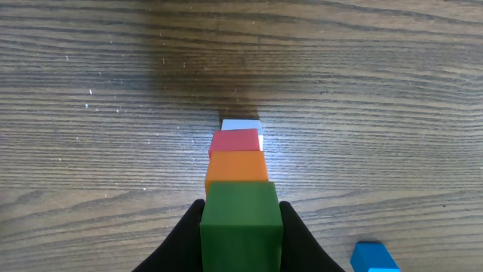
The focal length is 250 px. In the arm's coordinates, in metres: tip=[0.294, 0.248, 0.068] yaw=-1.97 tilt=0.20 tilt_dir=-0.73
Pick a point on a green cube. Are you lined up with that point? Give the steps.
Green cube: pixel (241, 219)
Spot straight below the gripper: (242, 211)
Offset right in the image ≈ -0.001 m
Offset up in the image ≈ 0.009 m (measured parallel to the ground, though from here the point appears below the landing spot)
Image right, in the arm's axes = (cos(yaw), sin(yaw)) = (cos(-1.97), sin(-1.97)) = (-0.389, -0.921)
Image up, in the arm's axes = (-sin(yaw), cos(yaw)) = (0.921, -0.389)
Move = offset right * image right + offset up * image up = -0.001 * (-0.389, -0.921) + 0.009 * (0.921, -0.389) = (0.009, -0.003) m
Target = tip + move = (0.294, 0.248) + (0.009, -0.003) = (0.303, 0.245) m
Distance to move = sqrt(0.009^2 + (-0.003)^2) = 0.009 m
Lined up (within 0.02 m)? 0.009 < 0.02, so yes
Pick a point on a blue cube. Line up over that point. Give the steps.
Blue cube: pixel (374, 256)
Spot straight below the gripper: (242, 211)
Offset right in the image ≈ 0.109 m
Offset up in the image ≈ -0.114 m
Image right, in the arm's axes = (cos(yaw), sin(yaw)) = (cos(-1.97), sin(-1.97)) = (-0.389, -0.921)
Image up, in the arm's axes = (-sin(yaw), cos(yaw)) = (0.921, -0.389)
Move = offset right * image right + offset up * image up = 0.109 * (-0.389, -0.921) + (-0.114) * (0.921, -0.389) = (-0.147, -0.056) m
Target = tip + move = (0.294, 0.248) + (-0.147, -0.056) = (0.147, 0.192) m
Distance to move = sqrt((-0.147)^2 + (-0.056)^2) = 0.157 m
Already lined up (within 0.02 m)? 0.157 >= 0.02, so no
